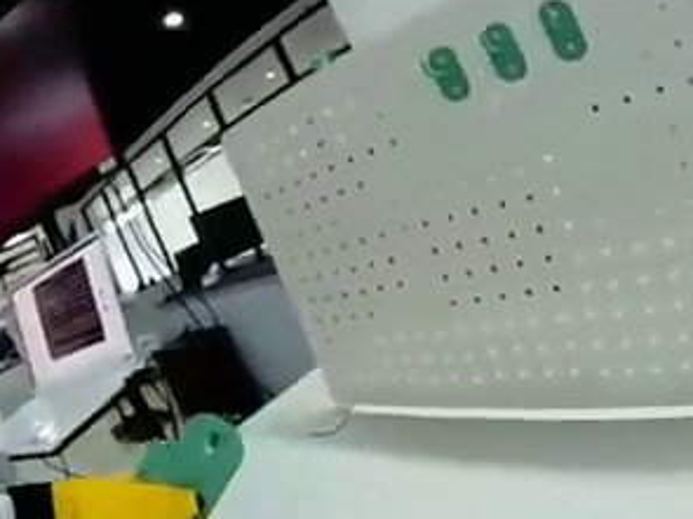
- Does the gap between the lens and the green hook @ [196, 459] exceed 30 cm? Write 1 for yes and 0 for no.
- 0
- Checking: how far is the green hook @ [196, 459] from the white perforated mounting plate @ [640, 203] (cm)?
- approx. 33.3 cm
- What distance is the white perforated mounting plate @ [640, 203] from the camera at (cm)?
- approx. 31.7 cm
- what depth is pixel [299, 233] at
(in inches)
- approx. 21.5 in
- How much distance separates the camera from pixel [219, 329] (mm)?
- approx. 2618 mm
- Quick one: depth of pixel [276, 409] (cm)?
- approx. 69.2 cm
